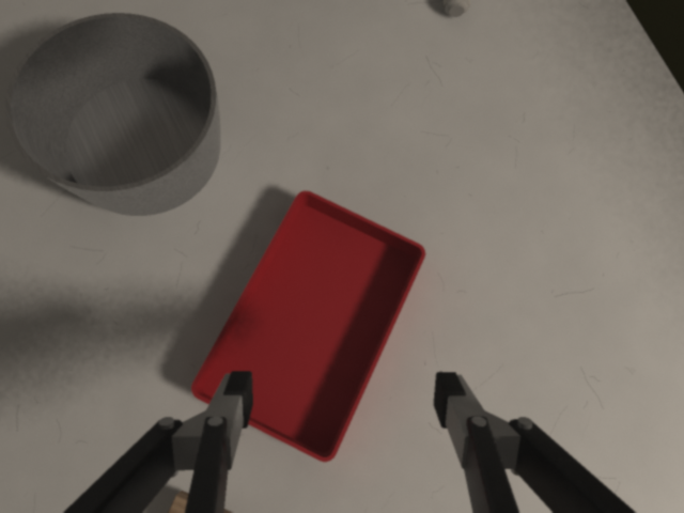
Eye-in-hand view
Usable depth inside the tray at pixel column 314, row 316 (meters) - 0.020 metres
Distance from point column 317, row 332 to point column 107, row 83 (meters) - 0.210 metres
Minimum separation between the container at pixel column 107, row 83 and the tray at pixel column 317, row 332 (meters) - 0.054 metres
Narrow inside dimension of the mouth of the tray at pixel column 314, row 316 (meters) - 0.080 metres
